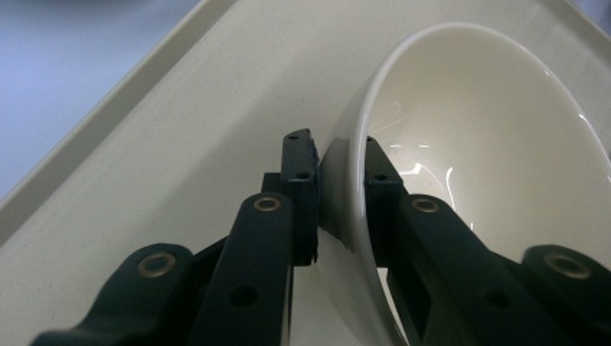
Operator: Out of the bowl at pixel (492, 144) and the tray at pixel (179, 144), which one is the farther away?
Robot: My answer is the tray.
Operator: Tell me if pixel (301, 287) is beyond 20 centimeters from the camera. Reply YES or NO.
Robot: NO.
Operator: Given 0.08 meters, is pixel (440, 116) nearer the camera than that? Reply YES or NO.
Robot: NO.
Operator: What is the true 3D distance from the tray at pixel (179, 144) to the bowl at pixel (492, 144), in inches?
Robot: Somewhere around 5.8 inches.
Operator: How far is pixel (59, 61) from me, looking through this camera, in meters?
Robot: Roughly 0.154 meters from the viewpoint.
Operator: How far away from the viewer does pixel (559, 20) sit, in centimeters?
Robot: It's roughly 22.7 centimeters from the lens.
